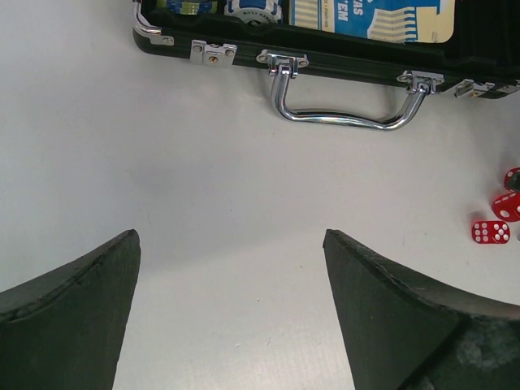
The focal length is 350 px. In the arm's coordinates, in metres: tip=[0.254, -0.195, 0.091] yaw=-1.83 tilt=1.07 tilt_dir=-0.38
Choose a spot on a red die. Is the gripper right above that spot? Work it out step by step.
Red die: pixel (488, 231)
Going straight down, the gripper lands at: (205, 245)
Error right in the image ≈ 0.217 m
Error up in the image ≈ 0.010 m
Image right, in the arm's axes = (cos(yaw), sin(yaw)) = (cos(-1.83), sin(-1.83)) = (-0.256, -0.967)
Image up, in the arm's axes = (-sin(yaw), cos(yaw)) = (0.967, -0.256)
Move = error right × image right + error up × image up = 0.217 × (-0.256, -0.967) + 0.010 × (0.967, -0.256) = (-0.046, -0.212) m
Goal = tip + move = (0.254, -0.195) + (-0.046, -0.212) = (0.208, -0.407) m
Length of the move = √((-0.046)² + (-0.212)²) = 0.217 m
Lined up (within 0.02 m)? 0.217 ≥ 0.02, so no
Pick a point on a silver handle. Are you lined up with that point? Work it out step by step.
Silver handle: pixel (285, 64)
Going straight down, the gripper lands at: (205, 245)
Error right in the image ≈ 0.047 m
Error up in the image ≈ 0.116 m
Image right, in the arm's axes = (cos(yaw), sin(yaw)) = (cos(-1.83), sin(-1.83)) = (-0.256, -0.967)
Image up, in the arm's axes = (-sin(yaw), cos(yaw)) = (0.967, -0.256)
Move = error right × image right + error up × image up = 0.047 × (-0.256, -0.967) + 0.116 × (0.967, -0.256) = (0.100, -0.075) m
Goal = tip + move = (0.254, -0.195) + (0.100, -0.075) = (0.354, -0.270) m
Length of the move = √(0.100² + (-0.075)²) = 0.125 m
Lined up (within 0.02 m)? 0.125 ≥ 0.02, so no
